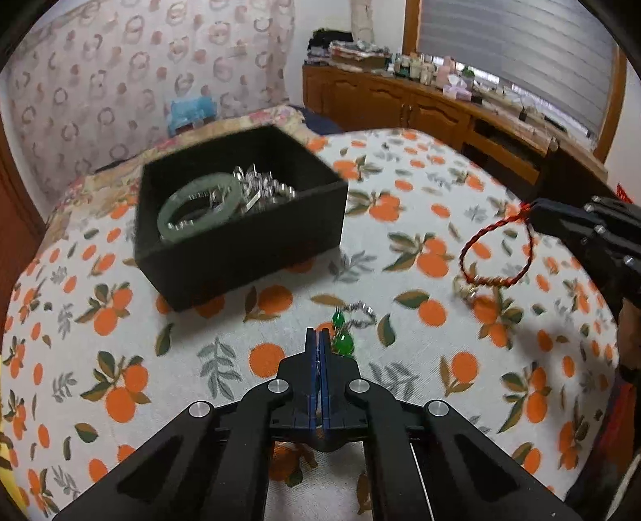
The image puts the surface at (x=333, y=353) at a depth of 9.9 centimeters.
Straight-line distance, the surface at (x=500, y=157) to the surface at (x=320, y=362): 125.6 centimeters.
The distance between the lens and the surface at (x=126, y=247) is 18.1 centimeters.
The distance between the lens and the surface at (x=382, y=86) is 124.2 centimeters.
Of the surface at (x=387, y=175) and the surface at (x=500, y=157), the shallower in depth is the surface at (x=387, y=175).
